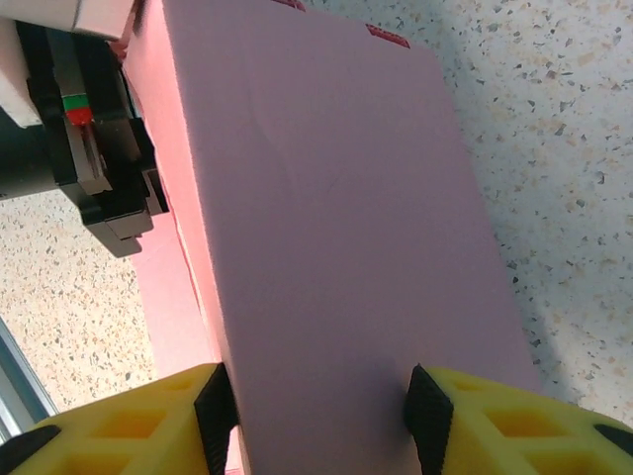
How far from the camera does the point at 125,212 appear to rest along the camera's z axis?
11.9 cm

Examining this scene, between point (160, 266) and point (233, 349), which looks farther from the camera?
point (160, 266)

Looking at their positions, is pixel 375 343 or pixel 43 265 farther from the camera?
pixel 43 265

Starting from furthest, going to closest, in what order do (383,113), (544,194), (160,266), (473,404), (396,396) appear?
(160,266), (544,194), (383,113), (396,396), (473,404)

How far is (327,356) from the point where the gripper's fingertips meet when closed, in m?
0.01

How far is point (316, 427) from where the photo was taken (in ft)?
0.27

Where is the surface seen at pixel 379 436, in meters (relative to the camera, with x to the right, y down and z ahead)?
(0.014, 0.045, 0.089)

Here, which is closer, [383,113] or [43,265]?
[383,113]

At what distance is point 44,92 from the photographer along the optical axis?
4.06 inches

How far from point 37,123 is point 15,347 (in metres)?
0.22

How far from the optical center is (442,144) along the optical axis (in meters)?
0.13

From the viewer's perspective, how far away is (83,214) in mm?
116

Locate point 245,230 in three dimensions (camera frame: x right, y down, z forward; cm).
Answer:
(-1.5, -0.2, 8.2)

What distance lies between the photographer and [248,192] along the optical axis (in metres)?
0.08

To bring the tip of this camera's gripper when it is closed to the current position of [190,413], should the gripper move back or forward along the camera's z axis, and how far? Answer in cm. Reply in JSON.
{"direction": "back", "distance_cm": 2.6}

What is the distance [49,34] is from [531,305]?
177mm

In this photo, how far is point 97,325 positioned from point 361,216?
201mm

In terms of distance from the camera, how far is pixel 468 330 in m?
0.12

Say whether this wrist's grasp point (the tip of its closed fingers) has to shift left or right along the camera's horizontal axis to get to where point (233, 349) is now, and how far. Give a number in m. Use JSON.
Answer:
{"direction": "left", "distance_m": 0.018}

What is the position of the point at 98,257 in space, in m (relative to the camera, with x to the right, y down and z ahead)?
(-0.131, 0.010, 0.230)

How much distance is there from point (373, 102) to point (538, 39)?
7.9cm

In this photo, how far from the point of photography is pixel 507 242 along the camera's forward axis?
147 mm

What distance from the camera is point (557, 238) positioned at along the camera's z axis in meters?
0.14

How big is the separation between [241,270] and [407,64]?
0.10 metres

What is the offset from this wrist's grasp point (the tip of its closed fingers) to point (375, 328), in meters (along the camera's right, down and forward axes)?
(0.013, -0.013, 0.003)

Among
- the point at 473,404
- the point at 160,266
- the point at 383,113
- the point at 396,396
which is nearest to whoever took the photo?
the point at 473,404

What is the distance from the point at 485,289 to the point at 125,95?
0.415 ft
